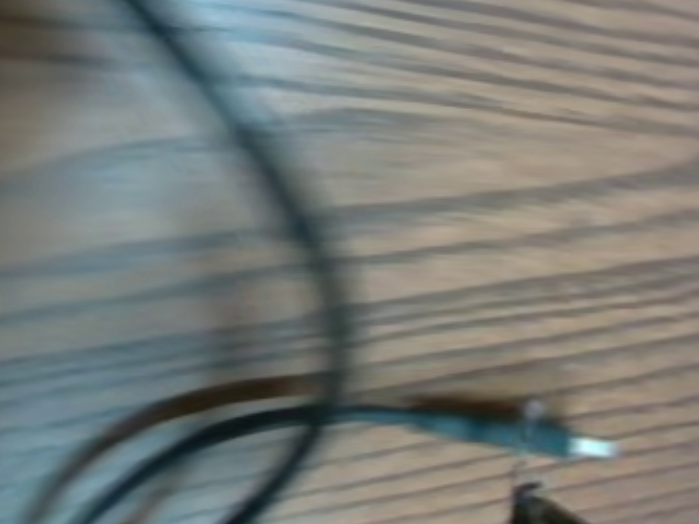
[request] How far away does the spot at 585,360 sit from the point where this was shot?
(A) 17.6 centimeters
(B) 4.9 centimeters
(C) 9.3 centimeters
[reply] A
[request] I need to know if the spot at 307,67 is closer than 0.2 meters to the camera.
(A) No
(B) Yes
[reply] B
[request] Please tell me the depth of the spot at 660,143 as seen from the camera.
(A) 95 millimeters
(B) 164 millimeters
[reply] B
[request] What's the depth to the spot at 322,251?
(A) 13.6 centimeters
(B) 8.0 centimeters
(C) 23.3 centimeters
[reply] A
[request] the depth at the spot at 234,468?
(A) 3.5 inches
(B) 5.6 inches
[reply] B
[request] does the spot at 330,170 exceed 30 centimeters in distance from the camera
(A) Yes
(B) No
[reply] B
